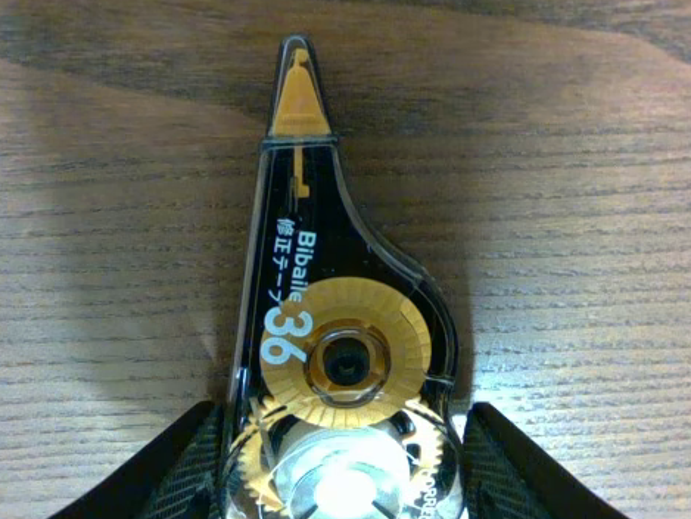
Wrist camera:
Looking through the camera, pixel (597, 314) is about 9.4 cm away.
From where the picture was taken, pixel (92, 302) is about 8.5 cm away.
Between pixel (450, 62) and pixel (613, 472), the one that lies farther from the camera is pixel (613, 472).
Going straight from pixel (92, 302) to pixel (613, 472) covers 11.8 cm.
